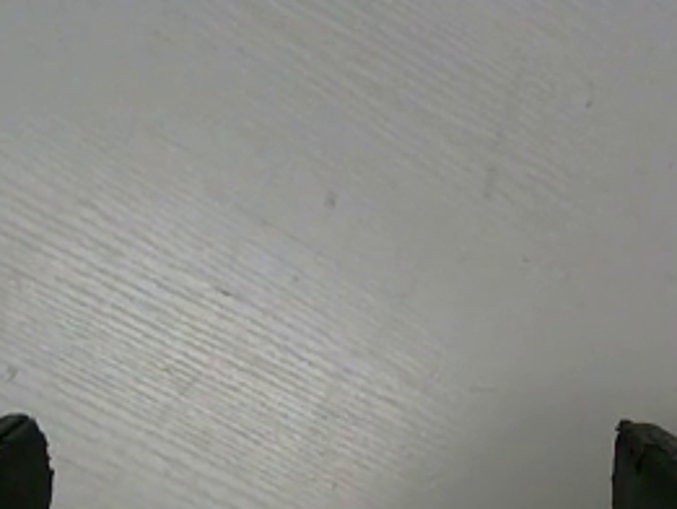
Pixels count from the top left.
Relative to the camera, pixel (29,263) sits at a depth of 33.1 centimetres.
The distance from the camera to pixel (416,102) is 38.8 centimetres.
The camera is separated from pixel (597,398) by 38.5 centimetres.
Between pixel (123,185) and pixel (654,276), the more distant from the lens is pixel (654,276).
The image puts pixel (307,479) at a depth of 34.3 centimetres.
